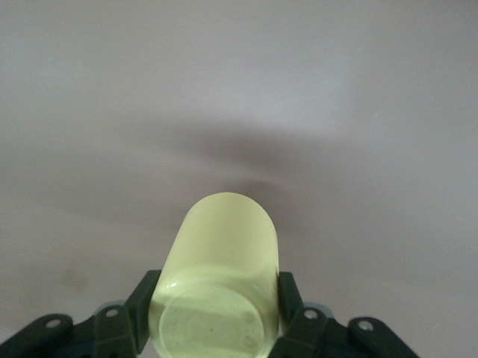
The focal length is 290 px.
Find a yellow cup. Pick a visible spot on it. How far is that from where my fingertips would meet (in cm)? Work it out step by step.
Where the fingertips would meet: pixel (221, 285), depth ≈ 16.4 cm
Yellow cup: pixel (214, 309), depth ≈ 11.7 cm
Forward = object depth − fingertip depth = 11.7 − 16.4 = -4.7 cm
Right of the fingertips ≈ 0.0 cm
Down from the fingertips ≈ -0.7 cm
Total distance = √(forward² + right² + down²) = √((-4.7)² + 0.0² + (-0.7)²) = 4.8 cm
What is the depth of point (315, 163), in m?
0.310
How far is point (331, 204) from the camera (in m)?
0.317
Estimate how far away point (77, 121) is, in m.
0.321
